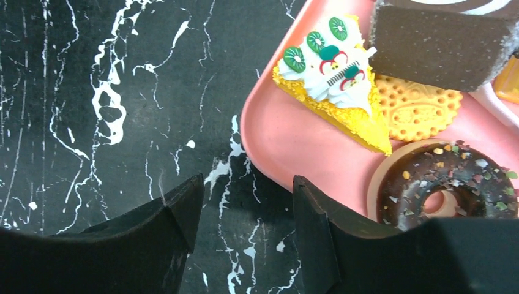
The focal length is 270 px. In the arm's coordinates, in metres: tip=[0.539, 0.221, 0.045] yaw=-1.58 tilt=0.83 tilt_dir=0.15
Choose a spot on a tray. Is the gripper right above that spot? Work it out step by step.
Tray: at (294, 145)
Going straight down, the gripper lands at: (253, 174)
Error right in the picture ≈ 0.027 m
Error up in the picture ≈ 0.019 m
Picture right, in the arm's axes = (cos(yaw), sin(yaw)) = (cos(-1.58), sin(-1.58)) = (-0.009, -1.000)
Picture up, in the arm's axes = (-sin(yaw), cos(yaw)) = (1.000, -0.009)
Move = error right × picture right + error up × picture up = 0.027 × (-0.009, -1.000) + 0.019 × (1.000, -0.009) = (0.019, -0.027) m
New position = tip + move = (0.539, 0.221) + (0.019, -0.027) = (0.558, 0.194) m
Distance to move = √(0.019² + (-0.027)²) = 0.033 m
Lined up (within 0.02 m)? 0.033 ≥ 0.02, so no
